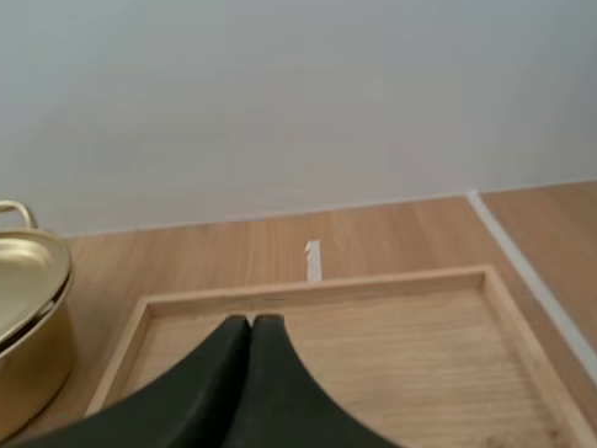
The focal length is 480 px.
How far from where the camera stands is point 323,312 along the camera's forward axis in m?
0.343

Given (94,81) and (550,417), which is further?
(94,81)

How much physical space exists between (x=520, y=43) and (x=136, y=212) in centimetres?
39.6

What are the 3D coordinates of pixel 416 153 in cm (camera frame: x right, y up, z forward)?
(11.4, 6.9, 45.8)

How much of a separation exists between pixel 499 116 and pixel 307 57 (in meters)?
0.188

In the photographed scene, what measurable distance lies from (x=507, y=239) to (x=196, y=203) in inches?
11.62

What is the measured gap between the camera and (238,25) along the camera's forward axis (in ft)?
1.284

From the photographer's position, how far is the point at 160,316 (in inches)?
14.08

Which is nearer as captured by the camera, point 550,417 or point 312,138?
point 550,417

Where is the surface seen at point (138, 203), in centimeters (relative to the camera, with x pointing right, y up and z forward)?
(-16.2, 2.1, 48.4)

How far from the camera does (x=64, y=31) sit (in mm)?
392

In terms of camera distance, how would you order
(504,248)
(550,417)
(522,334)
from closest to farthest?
(550,417) < (522,334) < (504,248)

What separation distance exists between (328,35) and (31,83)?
10.37 inches

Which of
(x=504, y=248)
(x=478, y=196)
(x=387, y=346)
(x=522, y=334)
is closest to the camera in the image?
(x=522, y=334)

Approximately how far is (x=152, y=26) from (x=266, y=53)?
0.097 metres

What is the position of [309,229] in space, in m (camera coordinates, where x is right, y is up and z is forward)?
(0.011, -0.005, 0.460)

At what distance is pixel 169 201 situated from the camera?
483 mm

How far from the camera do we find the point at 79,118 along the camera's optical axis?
0.436 meters

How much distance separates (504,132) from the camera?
1.468 feet

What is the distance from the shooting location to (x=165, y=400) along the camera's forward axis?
2.79 inches

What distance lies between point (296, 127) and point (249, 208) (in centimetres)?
10.0

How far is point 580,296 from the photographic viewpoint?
335 mm

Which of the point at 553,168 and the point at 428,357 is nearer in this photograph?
the point at 428,357
